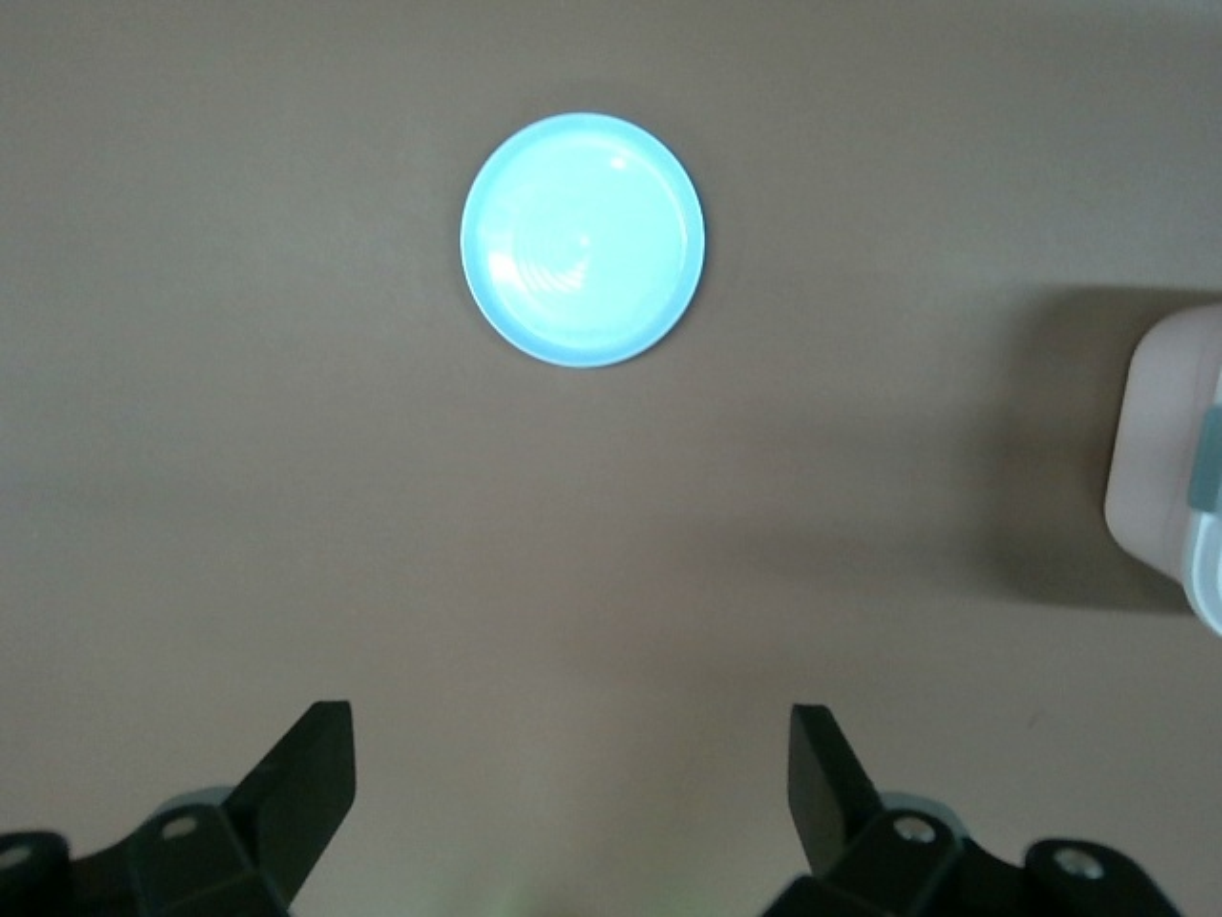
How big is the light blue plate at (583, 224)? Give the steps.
True size: about 18.6 cm
Edges: (582, 113), (582, 365)
Size in pixels = 365 - 113 = 252 px
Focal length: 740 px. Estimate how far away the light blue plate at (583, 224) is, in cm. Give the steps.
Depth = focal length * true size / size in pixels = 740 * 18.6 / 252 = 54.6 cm
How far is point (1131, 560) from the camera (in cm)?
59.9
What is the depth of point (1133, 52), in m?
0.534
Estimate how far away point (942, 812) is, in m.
0.644
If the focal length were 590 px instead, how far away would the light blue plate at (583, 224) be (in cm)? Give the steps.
Depth = focal length * true size / size in pixels = 590 * 18.6 / 252 = 43.5 cm
